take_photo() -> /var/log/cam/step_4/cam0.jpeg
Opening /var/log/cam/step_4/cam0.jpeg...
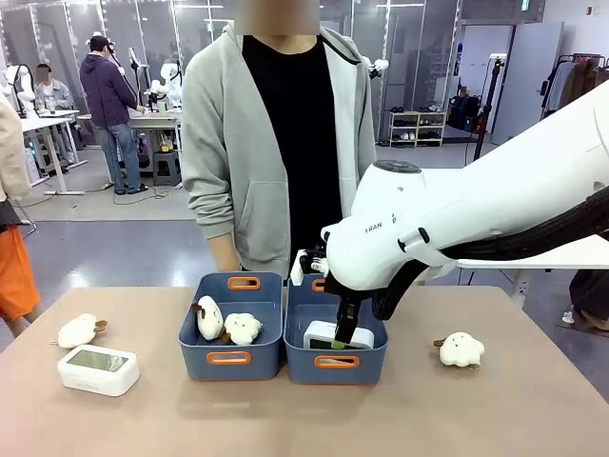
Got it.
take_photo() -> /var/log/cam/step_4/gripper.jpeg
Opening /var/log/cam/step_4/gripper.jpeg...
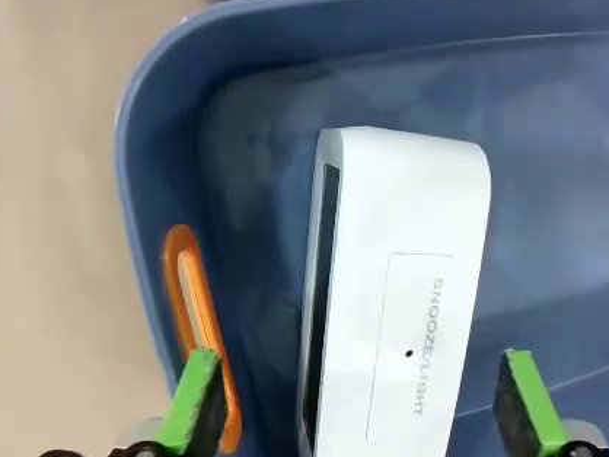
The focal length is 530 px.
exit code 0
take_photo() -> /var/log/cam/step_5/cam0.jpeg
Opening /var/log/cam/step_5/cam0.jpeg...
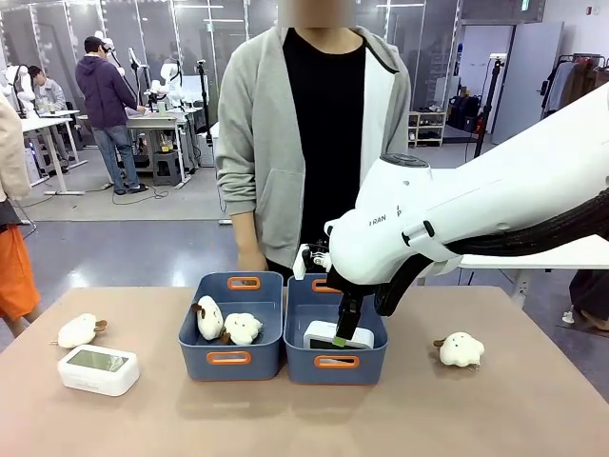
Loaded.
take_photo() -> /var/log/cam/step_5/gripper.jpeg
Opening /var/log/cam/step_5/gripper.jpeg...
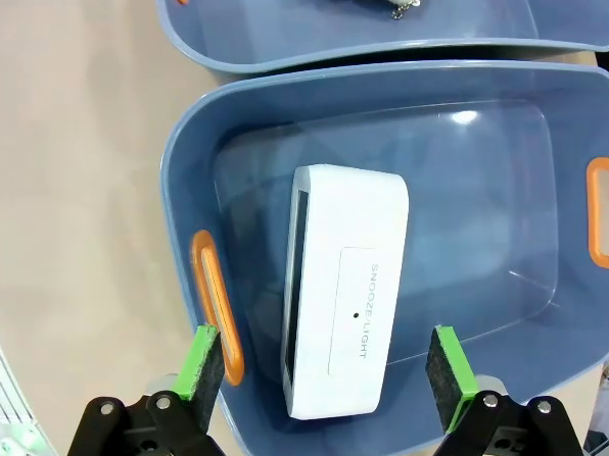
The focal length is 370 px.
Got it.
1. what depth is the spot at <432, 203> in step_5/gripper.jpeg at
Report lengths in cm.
approx. 26 centimetres
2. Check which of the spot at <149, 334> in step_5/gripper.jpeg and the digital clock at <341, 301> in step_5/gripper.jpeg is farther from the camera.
the spot at <149, 334> in step_5/gripper.jpeg
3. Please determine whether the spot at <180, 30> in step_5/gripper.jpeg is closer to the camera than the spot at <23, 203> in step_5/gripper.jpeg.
yes
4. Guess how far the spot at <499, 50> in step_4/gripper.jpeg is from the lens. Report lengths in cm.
approx. 23 centimetres
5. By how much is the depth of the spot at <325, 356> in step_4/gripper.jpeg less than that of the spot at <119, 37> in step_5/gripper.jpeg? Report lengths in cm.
6 centimetres
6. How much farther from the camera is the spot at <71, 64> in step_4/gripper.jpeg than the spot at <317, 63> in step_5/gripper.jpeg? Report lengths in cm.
7 centimetres
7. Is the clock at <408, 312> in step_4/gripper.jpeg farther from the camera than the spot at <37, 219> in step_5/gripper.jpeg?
no
